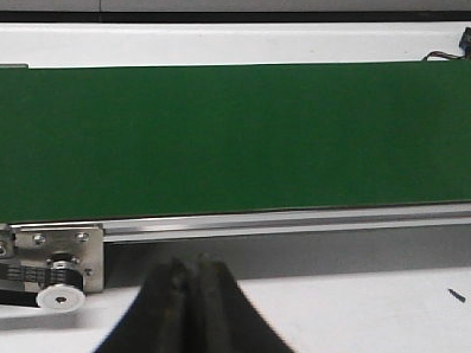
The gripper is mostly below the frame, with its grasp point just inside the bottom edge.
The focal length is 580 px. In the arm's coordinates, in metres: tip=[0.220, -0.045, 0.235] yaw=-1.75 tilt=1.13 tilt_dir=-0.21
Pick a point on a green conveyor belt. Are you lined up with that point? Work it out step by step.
Green conveyor belt: at (2, 146)
Going straight down, the gripper lands: below the image
Error right in the image ≈ -0.104 m
Error up in the image ≈ 0.218 m
Image right, in the arm's axes = (cos(yaw), sin(yaw)) = (cos(-1.75), sin(-1.75)) = (-0.178, -0.984)
Image up, in the arm's axes = (-sin(yaw), cos(yaw)) = (0.984, -0.178)
Move = error right × image right + error up × image up = -0.104 × (-0.178, -0.984) + 0.218 × (0.984, -0.178) = (0.233, 0.064) m
New position = tip + move = (0.220, -0.045) + (0.233, 0.064) = (0.453, 0.019) m
Distance to move = √(0.233² + 0.064²) = 0.242 m
Lined up (within 0.02 m)? 0.242 ≥ 0.02, so no
